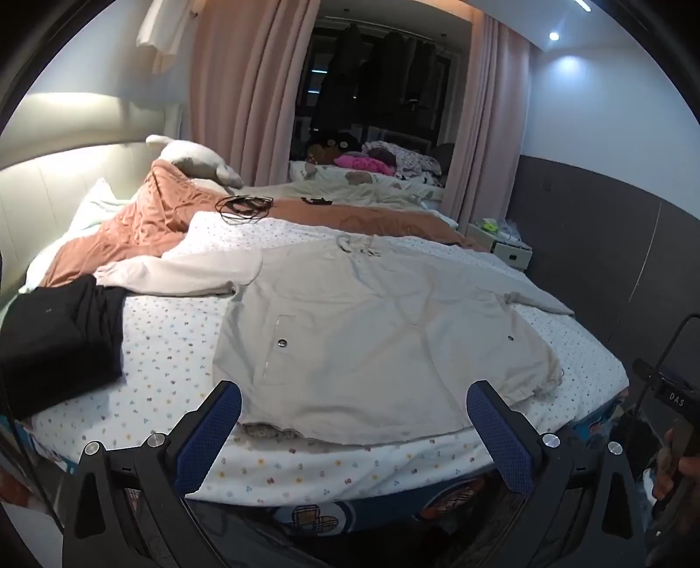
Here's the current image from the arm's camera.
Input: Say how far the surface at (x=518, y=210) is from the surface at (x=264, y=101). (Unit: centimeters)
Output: 209cm
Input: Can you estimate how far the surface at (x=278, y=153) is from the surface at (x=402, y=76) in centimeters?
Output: 127cm
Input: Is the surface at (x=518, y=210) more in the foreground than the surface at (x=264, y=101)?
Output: no
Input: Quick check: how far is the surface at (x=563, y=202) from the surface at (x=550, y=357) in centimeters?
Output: 170cm
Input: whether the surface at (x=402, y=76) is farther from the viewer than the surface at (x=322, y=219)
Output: yes
